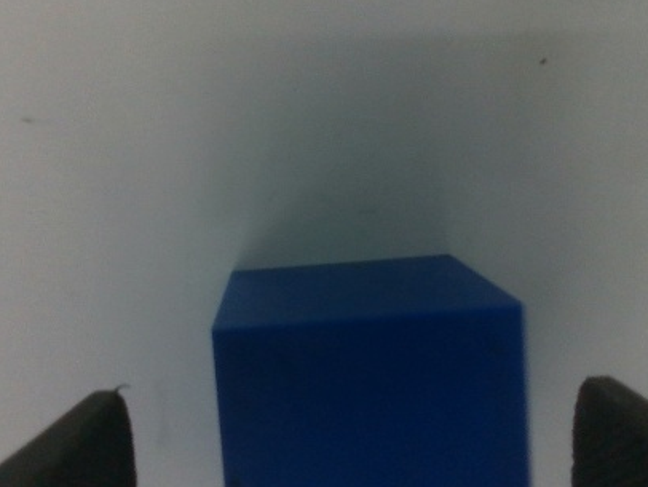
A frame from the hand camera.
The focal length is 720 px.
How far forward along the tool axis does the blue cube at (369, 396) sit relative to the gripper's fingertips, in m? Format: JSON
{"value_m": 0.007}
